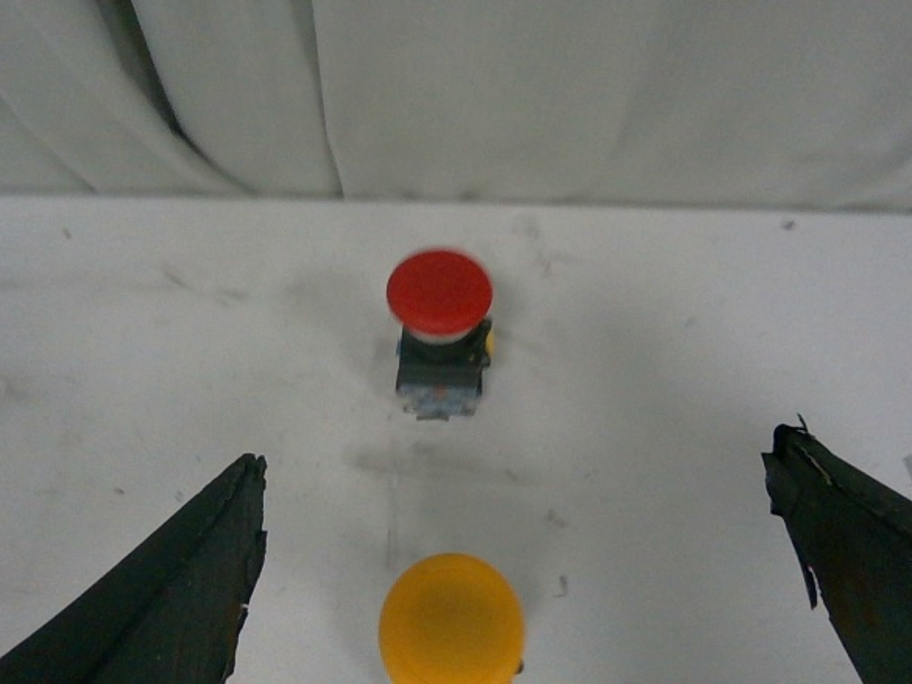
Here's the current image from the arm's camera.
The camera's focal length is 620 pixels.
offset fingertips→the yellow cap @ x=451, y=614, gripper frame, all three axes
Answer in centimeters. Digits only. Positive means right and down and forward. -0.6, +7.9, +2.5
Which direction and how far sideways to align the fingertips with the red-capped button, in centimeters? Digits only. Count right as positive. -1.1
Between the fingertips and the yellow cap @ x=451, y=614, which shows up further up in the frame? the fingertips
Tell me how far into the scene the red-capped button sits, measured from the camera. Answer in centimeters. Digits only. 22.4
